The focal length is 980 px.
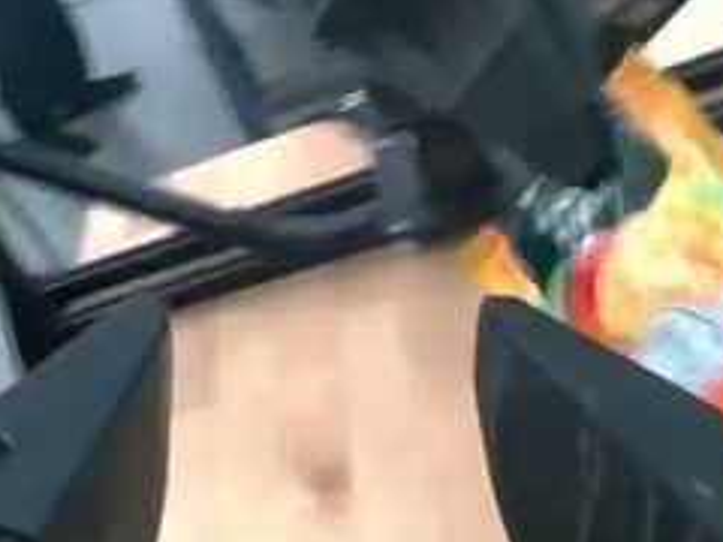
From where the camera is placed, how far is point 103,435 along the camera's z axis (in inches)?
3.04

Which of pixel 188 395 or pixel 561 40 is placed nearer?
pixel 561 40

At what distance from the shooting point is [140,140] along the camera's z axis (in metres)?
2.51

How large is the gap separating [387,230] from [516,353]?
2.091 feet

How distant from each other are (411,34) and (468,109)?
0.083ft

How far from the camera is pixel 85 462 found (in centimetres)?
7.3

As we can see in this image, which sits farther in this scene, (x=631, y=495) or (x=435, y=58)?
(x=435, y=58)

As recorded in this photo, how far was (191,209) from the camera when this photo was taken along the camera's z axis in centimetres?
72.5

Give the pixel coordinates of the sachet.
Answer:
(691, 260)

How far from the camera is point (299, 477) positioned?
627 mm

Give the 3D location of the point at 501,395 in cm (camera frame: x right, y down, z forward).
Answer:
(1.4, 1.2, 10.3)

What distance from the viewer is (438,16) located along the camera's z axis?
23.9cm

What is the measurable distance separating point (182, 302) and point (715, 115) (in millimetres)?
417

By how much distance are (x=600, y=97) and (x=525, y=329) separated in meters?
0.13

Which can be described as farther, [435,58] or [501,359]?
[435,58]

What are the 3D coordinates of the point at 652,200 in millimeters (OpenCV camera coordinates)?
(61, -16, 216)

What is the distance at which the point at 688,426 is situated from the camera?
0.276ft

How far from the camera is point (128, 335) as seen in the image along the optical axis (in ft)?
0.31
